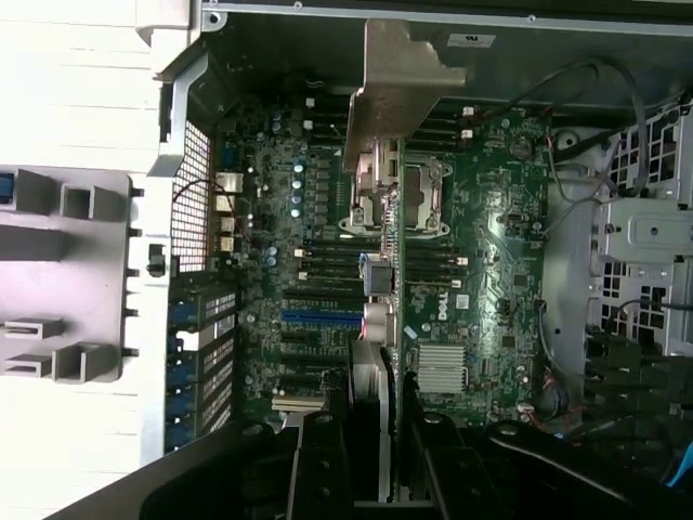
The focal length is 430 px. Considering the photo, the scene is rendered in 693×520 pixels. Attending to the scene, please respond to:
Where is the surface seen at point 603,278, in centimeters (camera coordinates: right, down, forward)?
(24.8, 1.3, 40.6)

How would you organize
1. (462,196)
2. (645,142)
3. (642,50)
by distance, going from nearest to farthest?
1. (642,50)
2. (645,142)
3. (462,196)

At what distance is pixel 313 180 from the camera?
1.305ft

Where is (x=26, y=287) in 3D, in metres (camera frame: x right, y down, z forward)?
(-0.316, 0.022, 0.417)

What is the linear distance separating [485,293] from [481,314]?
0.021 m

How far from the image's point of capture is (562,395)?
400 mm

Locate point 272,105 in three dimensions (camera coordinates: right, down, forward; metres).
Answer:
(-0.068, -0.149, 0.396)

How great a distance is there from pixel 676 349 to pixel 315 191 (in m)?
0.322

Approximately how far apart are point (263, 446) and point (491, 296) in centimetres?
34.1

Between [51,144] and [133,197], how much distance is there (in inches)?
3.88

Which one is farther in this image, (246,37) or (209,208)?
(209,208)

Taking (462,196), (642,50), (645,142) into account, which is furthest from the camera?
(462,196)

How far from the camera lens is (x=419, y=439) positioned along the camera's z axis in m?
0.101

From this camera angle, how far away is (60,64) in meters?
0.419

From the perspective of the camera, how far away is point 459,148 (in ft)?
1.287

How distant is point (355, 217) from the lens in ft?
1.298

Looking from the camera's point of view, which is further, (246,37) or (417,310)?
(417,310)

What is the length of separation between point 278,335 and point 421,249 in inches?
6.15

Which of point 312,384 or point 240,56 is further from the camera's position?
point 312,384

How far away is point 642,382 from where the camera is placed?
327 mm

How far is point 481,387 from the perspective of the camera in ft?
1.320

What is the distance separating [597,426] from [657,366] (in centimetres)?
6.8

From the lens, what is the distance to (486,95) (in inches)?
15.07
